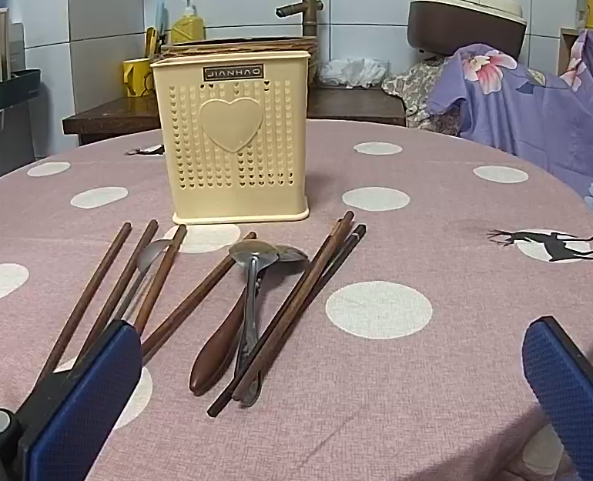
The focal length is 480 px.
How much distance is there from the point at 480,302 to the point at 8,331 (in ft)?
1.088

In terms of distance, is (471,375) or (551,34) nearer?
(471,375)

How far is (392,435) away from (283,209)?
0.895 ft

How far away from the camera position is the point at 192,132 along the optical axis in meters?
0.410

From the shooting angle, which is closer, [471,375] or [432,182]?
[471,375]

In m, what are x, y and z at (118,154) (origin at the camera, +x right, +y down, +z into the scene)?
(-0.280, -0.128, 0.695)

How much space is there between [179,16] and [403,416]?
1384 millimetres

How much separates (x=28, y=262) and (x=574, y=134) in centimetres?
94.2

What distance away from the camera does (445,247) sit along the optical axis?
1.269 ft

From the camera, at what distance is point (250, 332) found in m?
0.280

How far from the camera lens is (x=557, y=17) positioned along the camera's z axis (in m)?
1.114

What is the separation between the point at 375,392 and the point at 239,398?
0.071 m

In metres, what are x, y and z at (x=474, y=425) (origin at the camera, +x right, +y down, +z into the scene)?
(0.086, 0.095, 0.212)

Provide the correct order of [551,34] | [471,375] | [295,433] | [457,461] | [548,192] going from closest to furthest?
[457,461], [295,433], [471,375], [548,192], [551,34]

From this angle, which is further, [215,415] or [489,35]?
[489,35]

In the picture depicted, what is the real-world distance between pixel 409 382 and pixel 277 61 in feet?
0.912

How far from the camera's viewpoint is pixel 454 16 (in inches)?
38.22

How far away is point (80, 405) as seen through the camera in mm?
82

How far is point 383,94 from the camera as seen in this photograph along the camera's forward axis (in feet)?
3.681

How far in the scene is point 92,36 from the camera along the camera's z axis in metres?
1.074

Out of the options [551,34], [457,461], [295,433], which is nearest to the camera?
[457,461]

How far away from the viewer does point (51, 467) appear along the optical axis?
0.227 ft

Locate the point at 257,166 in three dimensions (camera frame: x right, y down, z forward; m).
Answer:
(-0.036, -0.067, 0.428)
